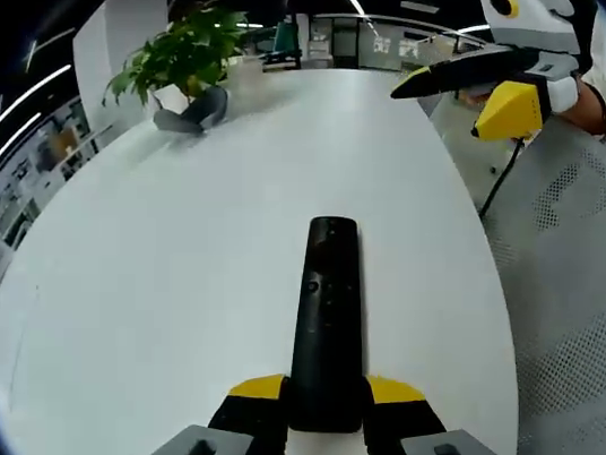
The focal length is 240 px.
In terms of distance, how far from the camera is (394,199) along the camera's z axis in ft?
0.762

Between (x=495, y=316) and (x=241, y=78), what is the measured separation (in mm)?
607

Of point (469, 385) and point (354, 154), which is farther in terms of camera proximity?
point (354, 154)

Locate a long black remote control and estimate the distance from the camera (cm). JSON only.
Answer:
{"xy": [326, 317], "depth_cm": 11.9}

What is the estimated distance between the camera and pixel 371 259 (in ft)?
0.590

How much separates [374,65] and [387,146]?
563.1cm

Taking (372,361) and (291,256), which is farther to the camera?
(291,256)

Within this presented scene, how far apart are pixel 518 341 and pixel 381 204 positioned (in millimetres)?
185

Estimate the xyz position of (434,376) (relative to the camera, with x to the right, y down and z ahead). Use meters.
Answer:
(0.080, 0.090, 0.109)

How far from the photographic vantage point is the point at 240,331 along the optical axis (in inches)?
5.79

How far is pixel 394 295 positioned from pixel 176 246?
0.199 m

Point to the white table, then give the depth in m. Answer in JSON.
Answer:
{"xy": [158, 262], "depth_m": 0.200}

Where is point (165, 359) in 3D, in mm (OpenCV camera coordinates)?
(-103, 89, 132)

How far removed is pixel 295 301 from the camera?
0.525ft

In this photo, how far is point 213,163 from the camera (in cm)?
32.7

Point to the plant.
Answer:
(180, 58)

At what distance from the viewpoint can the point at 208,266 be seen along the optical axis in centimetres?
19.0

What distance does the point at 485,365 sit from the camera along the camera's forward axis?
0.343 ft

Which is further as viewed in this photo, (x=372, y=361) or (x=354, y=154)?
(x=354, y=154)

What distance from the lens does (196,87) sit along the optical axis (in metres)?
0.449
